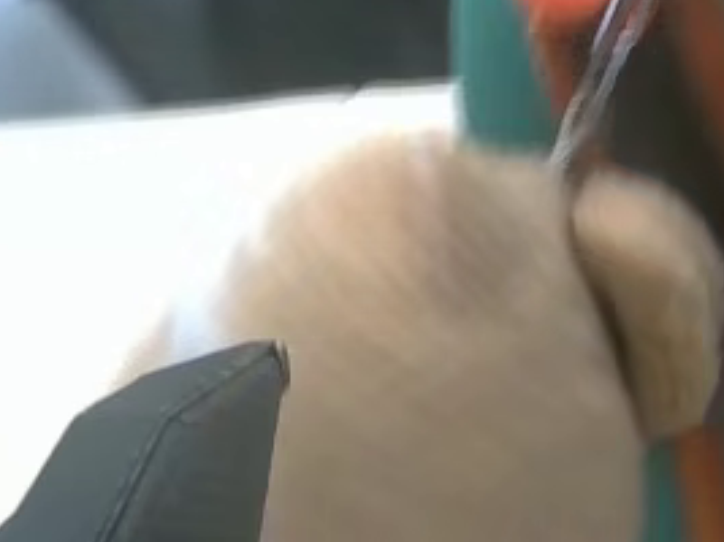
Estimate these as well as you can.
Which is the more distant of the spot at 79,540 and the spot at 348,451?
The spot at 348,451 is further.
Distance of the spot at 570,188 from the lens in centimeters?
It's roughly 12.3 centimetres from the lens.
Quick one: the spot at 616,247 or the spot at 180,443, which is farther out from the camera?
The spot at 616,247 is further away.
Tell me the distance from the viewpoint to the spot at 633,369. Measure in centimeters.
About 12.0 centimetres.
